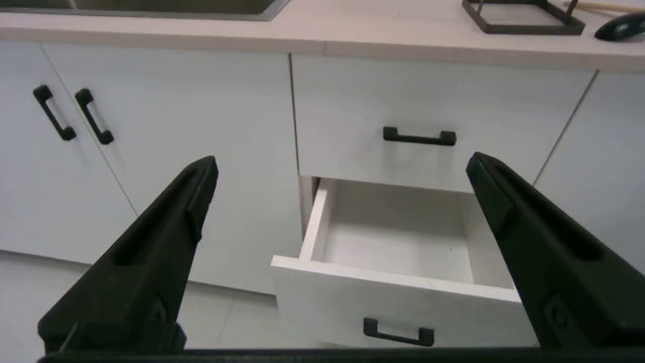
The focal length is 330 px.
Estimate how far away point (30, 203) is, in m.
0.78
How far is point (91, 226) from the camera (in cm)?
79.8
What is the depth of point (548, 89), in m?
0.41
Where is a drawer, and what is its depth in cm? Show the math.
Position in the image: (505, 106)
Opposite edges: (296, 118), (561, 132)
Apparent size = sqrt((561 - 296)^2 + (132 - 118)^2) = 265 px
Physical size: about 36.7 cm
Depth = focal length * physical size / apparent size = 330 * 36.7 / 265 = 45.7 cm
